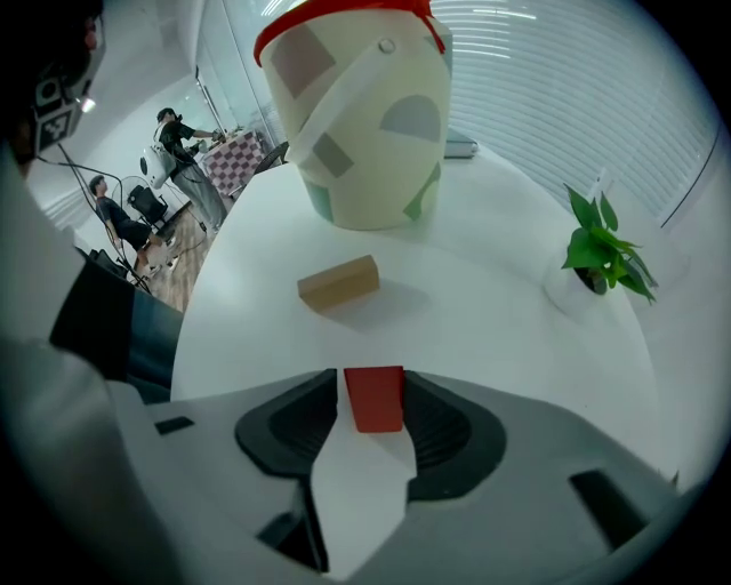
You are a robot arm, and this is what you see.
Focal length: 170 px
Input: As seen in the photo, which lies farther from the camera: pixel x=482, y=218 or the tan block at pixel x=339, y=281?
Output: pixel x=482, y=218
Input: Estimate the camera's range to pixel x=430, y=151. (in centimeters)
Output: 12.2 cm from the camera.
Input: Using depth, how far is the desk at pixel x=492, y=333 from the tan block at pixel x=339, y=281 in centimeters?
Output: Around 12.5 cm.
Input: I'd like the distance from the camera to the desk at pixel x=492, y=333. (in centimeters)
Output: Around 11.6 cm.
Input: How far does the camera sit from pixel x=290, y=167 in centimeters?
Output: The depth is 32.7 cm.
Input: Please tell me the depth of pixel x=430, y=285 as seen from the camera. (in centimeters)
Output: About 14.4 cm.
